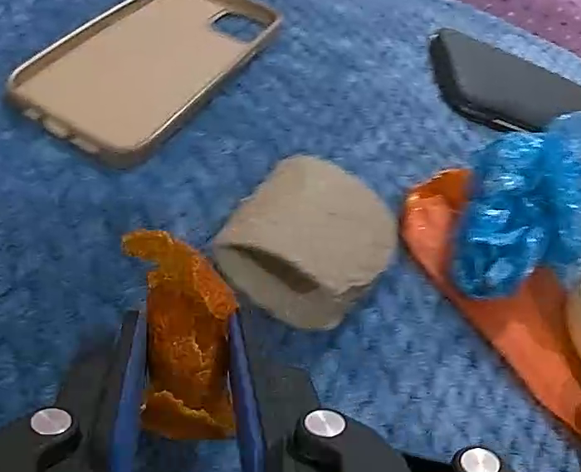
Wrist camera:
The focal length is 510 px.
Do you see an orange peel anywhere? yes
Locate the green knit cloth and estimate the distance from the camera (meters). I don't see a green knit cloth.
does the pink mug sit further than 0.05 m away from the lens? There isn't a pink mug in this view.
Work out how far the point at (289,346) is from the camera's viewpoint. Give it in meters. I'd say 0.161 m.
In terms of depth, which comes first from the camera: the point at (522,333) or the point at (320,464)? The point at (320,464), by the look of it.
